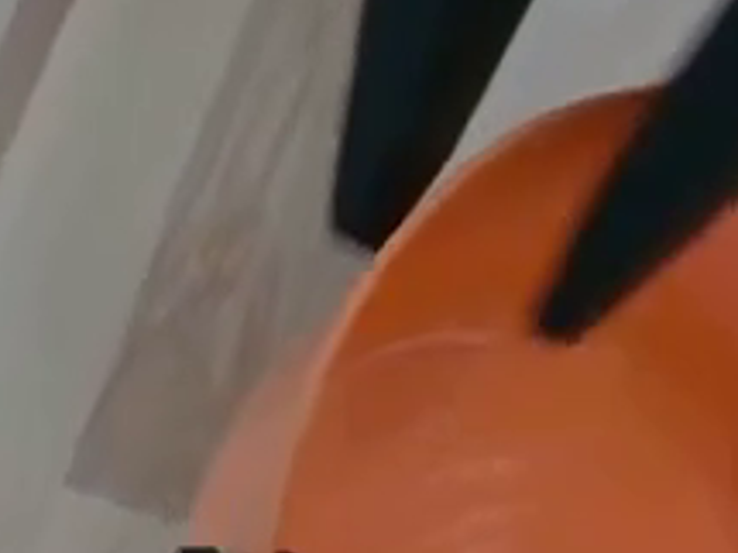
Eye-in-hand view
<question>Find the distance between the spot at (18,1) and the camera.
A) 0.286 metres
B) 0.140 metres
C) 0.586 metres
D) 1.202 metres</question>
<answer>A</answer>
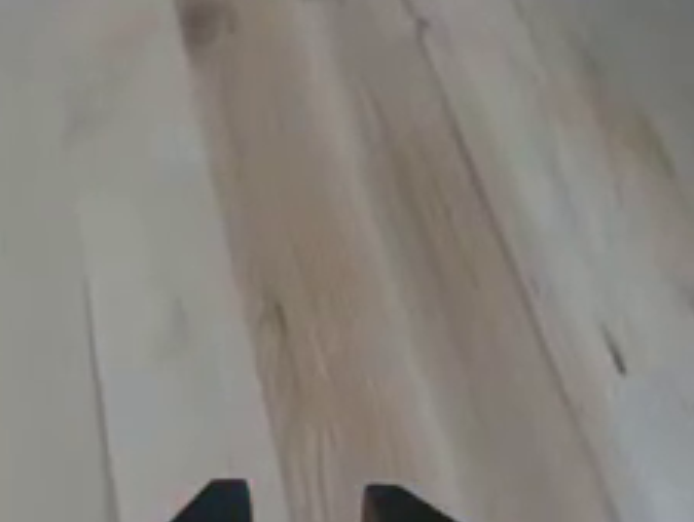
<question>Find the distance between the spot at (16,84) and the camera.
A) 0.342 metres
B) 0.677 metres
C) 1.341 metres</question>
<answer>A</answer>
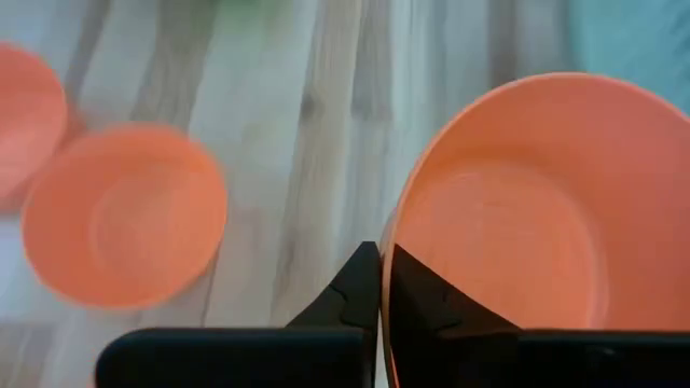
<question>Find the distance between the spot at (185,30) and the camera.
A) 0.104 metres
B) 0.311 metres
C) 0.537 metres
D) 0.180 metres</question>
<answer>B</answer>
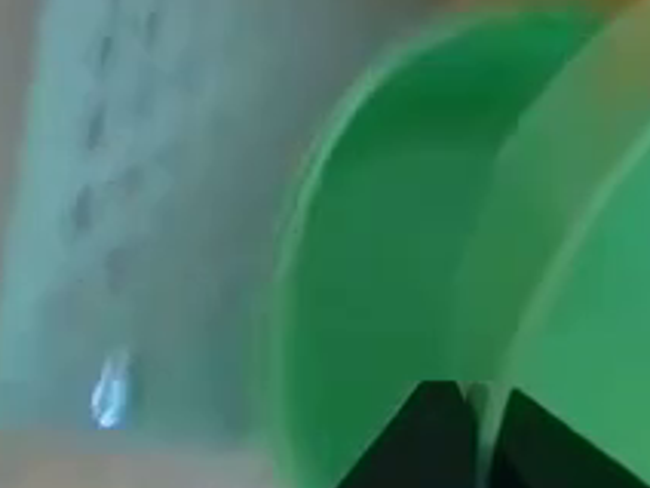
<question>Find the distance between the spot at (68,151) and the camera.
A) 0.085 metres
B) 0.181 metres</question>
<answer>B</answer>
